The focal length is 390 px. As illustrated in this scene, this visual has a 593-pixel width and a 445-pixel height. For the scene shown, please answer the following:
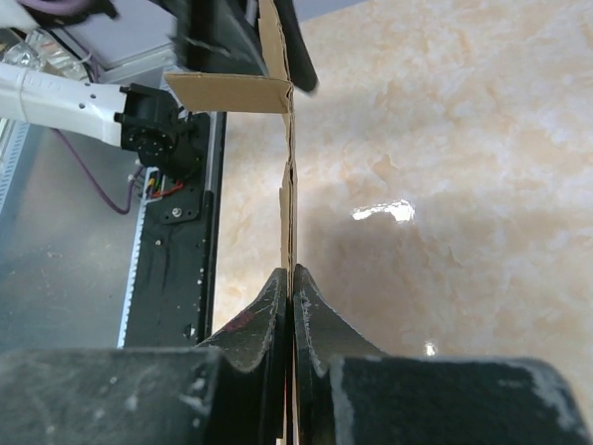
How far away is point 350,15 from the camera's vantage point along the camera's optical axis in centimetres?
63.8

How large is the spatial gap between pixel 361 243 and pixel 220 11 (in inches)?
11.91

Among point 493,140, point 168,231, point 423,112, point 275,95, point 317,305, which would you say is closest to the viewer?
point 317,305

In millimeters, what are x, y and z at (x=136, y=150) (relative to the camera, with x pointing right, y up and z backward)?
(-213, 96, -516)

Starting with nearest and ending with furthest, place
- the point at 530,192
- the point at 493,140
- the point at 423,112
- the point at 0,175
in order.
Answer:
1. the point at 530,192
2. the point at 493,140
3. the point at 423,112
4. the point at 0,175

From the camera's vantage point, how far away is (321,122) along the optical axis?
57.4 centimetres

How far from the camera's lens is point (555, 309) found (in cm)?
37.9

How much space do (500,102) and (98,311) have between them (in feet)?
2.061

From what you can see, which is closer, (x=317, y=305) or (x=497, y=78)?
(x=317, y=305)

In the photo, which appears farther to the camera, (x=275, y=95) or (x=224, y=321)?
(x=224, y=321)

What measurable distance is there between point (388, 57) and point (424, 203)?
0.812ft

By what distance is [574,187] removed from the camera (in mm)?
416

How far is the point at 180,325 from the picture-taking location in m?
0.520

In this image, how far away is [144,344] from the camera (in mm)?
523

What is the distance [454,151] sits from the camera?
48.2cm

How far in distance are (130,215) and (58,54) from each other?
427mm

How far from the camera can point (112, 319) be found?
0.561 m

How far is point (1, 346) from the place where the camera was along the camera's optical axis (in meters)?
0.614

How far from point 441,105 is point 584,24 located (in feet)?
0.662

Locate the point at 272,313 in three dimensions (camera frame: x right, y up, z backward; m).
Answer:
(-0.006, -0.023, -0.098)

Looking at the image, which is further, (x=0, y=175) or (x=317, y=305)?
(x=0, y=175)

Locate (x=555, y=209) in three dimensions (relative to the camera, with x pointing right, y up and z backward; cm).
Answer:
(28.3, 1.4, -41.4)

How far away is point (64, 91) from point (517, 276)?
560 millimetres
